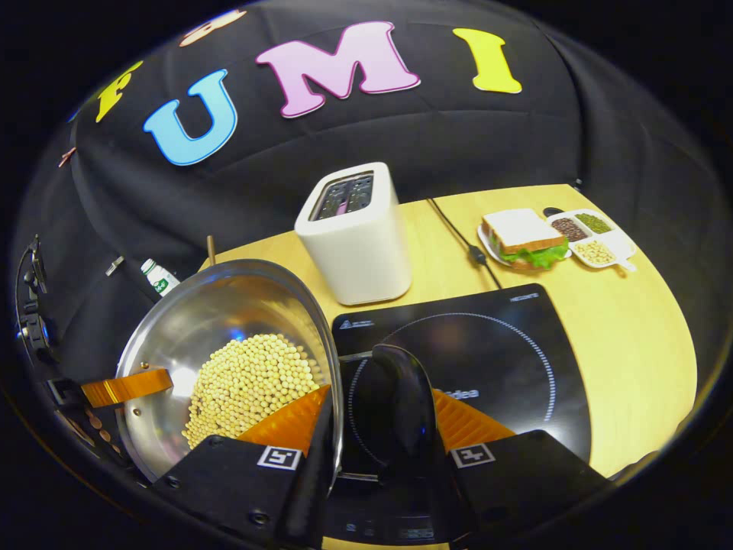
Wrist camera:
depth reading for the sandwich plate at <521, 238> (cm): 31.8
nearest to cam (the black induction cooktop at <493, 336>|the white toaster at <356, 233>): black induction cooktop
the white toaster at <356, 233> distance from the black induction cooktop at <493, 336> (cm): 19.9
